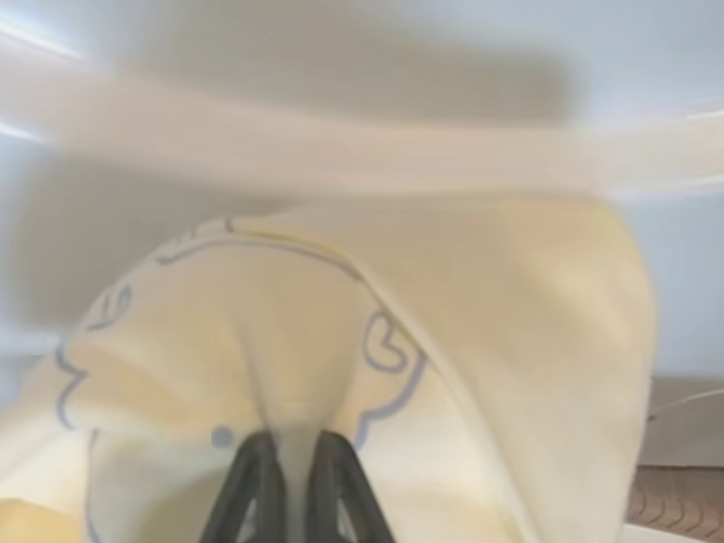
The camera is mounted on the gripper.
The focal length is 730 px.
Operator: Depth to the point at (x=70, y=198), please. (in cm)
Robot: 18.0
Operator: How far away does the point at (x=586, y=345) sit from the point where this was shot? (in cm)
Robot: 12.7
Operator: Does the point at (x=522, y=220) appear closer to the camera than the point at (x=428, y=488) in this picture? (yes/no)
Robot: No.
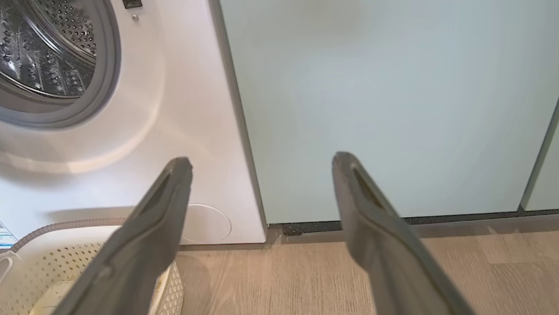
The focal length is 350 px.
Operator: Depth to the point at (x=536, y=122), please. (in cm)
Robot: 47.1
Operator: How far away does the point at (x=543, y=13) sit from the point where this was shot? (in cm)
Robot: 37.8
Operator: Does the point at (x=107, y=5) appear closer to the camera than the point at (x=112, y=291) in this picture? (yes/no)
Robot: No.
